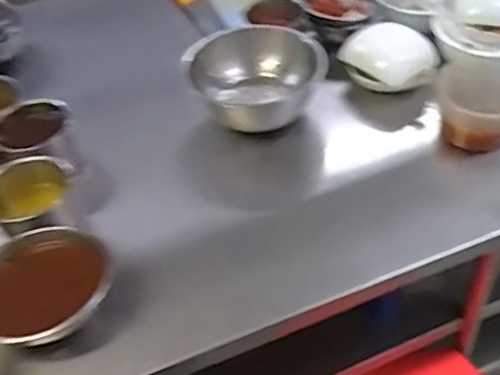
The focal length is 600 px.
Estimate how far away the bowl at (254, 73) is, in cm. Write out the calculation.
Edge pixels: (182, 68), (328, 68)
Actual size ~ 25.8 cm
Apparent size = 328 - 182 = 146 px
Distance from the camera = focal length * actual size / apparent size = 600 * 25.8 / 146 = 106.0 cm
